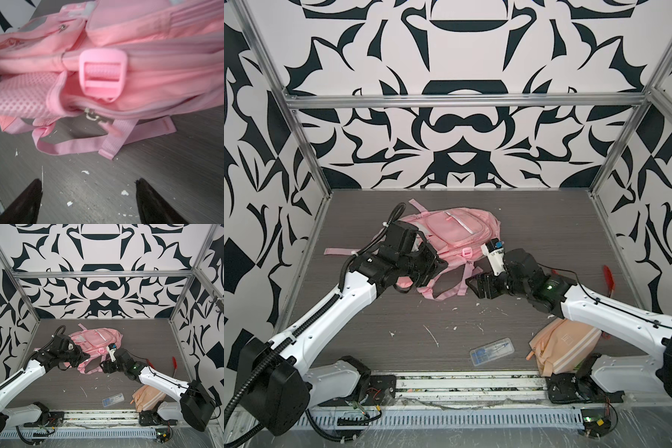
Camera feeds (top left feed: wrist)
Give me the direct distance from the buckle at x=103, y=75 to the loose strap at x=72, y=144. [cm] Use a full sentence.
distance from the buckle at x=103, y=75 to the loose strap at x=72, y=144 is roughly 19.8 cm
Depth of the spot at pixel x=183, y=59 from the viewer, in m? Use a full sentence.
The depth of the spot at pixel x=183, y=59 is 0.107 m.
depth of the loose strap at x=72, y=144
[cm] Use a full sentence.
The loose strap at x=72, y=144 lies at roughly 25.6 cm from the camera.
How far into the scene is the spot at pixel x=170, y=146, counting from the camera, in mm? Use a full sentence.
The depth of the spot at pixel x=170, y=146 is 212 mm.
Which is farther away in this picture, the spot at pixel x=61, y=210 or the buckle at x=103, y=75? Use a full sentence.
Out of the spot at pixel x=61, y=210 and the buckle at x=103, y=75, the one further from the camera is the spot at pixel x=61, y=210.
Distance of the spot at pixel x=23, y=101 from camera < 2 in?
nope
